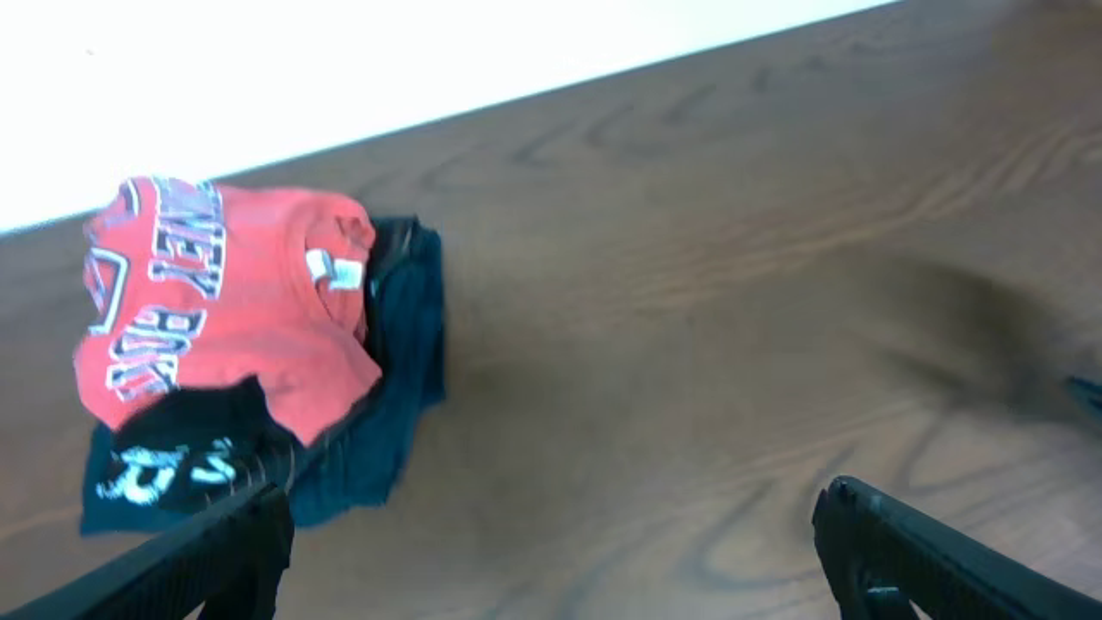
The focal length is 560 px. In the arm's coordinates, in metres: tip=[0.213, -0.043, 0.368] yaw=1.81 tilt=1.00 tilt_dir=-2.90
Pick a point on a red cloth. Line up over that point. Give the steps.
Red cloth: pixel (219, 316)
Going straight down, the gripper lands at: (552, 617)
Error right in the picture ~ -0.240 m
Error up in the picture ~ 0.180 m
Picture right, in the arm's axes = (cos(yaw), sin(yaw)) = (cos(1.81), sin(1.81)) = (-0.237, 0.972)
Picture up, in the arm's axes = (-sin(yaw), cos(yaw)) = (-0.972, -0.237)
Move = error right * picture right + error up * picture up = -0.240 * (-0.237, 0.972) + 0.180 * (-0.972, -0.237) = (-0.118, -0.276) m
Target = tip + move = (0.213, -0.043) + (-0.118, -0.276) = (0.095, -0.319) m
Length of the move = sqrt((-0.118)**2 + (-0.276)**2) = 0.300 m
Lined up already (within 0.02 m)? 0.300 >= 0.02, so no
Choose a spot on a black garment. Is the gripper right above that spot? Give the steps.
Black garment: pixel (209, 429)
Going straight down, the gripper lands at: (552, 617)
Error right in the picture ~ -0.255 m
Error up in the picture ~ 0.116 m
Picture right, in the arm's axes = (cos(yaw), sin(yaw)) = (cos(1.81), sin(1.81)) = (-0.237, 0.972)
Picture up, in the arm's axes = (-sin(yaw), cos(yaw)) = (-0.972, -0.237)
Move = error right * picture right + error up * picture up = -0.255 * (-0.237, 0.972) + 0.116 * (-0.972, -0.237) = (-0.052, -0.275) m
Target = tip + move = (0.213, -0.043) + (-0.052, -0.275) = (0.161, -0.318) m
Length of the move = sqrt((-0.052)**2 + (-0.275)**2) = 0.280 m
Lined up (within 0.02 m)? 0.280 >= 0.02, so no
